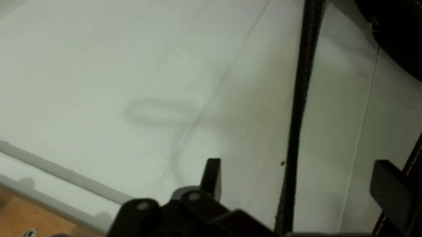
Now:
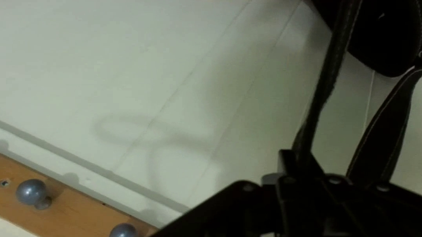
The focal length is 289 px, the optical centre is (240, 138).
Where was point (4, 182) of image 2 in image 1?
[30, 233]
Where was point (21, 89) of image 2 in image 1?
[45, 114]
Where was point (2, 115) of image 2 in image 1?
[27, 146]
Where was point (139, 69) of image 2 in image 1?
[167, 76]
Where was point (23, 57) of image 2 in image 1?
[44, 77]
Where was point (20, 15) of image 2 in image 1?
[38, 30]
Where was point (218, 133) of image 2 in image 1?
[264, 144]
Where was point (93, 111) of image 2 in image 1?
[122, 132]
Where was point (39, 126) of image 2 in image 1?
[66, 155]
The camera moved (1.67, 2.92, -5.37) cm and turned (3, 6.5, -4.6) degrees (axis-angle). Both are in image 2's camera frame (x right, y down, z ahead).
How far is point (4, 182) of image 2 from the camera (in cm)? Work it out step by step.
Match in image 1: (30, 233)
Lens distortion: small
Without the rotation = (30, 233) rotated by (-3, -6.5, 4.6) degrees = (-38, 240)
Disparity in y = 240 - 182 = 58 px
Pixels from centre = 240 - 138 = 102 px
Depth = (focal length * move down - pixels from centre * move ahead) / disparity = (289 * 2.92 - 102 * (-5.37)) / 58 = (843.88 - (-547.74)) / 58 = 1391.62 / 58 = 24.0 cm
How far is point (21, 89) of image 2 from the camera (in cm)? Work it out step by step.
Match in image 1: (45, 114)
Lens distortion: small
Without the rotation = (45, 114) rotated by (-3, -6.5, 4.6) degrees = (-4, 109)
Disparity in x = -4 - 21 = -25 px
Pixels from centre = -4 - 240 = -244 px
Depth = (focal length * move right - pixels from centre * move ahead) / disparity = (289 * 1.67 - (-244) * (-5.37)) / (-25) = (482.63 - 1310.28) / (-25) = -827.65 / (-25) = 33.1 cm
